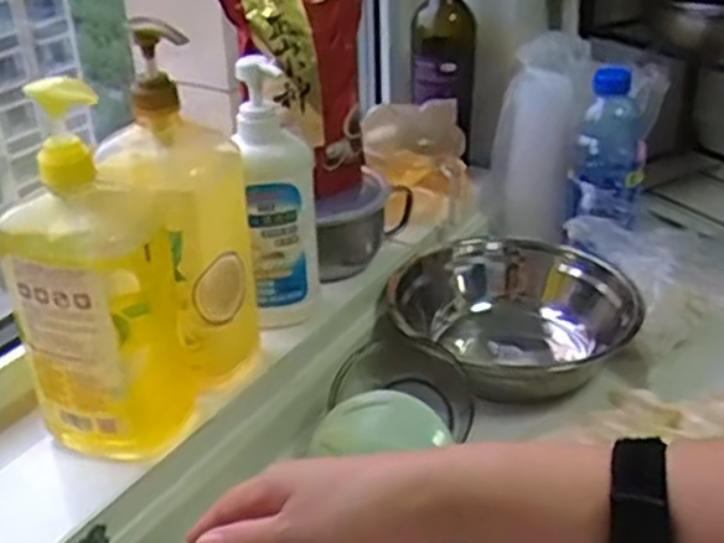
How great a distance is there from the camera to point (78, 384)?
0.64 metres

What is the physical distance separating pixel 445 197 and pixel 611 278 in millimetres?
207

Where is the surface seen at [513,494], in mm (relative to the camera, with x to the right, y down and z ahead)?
(63, 93, 364)

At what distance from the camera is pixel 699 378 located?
89.6 centimetres

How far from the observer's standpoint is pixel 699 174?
1305mm

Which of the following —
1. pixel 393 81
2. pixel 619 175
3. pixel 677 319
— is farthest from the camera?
pixel 393 81

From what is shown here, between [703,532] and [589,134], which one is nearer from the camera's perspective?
[703,532]

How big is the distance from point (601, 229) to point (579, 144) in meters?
0.12

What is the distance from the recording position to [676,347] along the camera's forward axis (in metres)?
0.90

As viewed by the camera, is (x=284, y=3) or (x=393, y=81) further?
(x=393, y=81)

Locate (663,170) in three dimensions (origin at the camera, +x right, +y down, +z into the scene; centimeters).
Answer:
(44.5, -14.9, 128.8)

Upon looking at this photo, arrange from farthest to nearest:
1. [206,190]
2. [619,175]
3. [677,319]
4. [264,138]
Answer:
1. [619,175]
2. [677,319]
3. [264,138]
4. [206,190]

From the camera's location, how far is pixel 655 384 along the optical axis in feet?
2.86

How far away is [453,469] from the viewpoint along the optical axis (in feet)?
1.24

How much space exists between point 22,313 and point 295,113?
31.7 cm

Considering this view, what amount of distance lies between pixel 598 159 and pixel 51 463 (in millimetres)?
660

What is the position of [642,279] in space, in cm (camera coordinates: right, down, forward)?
(28.7, 0.8, 89.1)

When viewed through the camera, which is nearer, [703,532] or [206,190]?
[703,532]

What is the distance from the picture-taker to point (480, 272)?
0.95 meters

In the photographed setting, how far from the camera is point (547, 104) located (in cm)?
100.2

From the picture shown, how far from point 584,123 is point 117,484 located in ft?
2.04

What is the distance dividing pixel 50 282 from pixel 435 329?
417mm

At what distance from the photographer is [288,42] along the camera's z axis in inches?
31.11
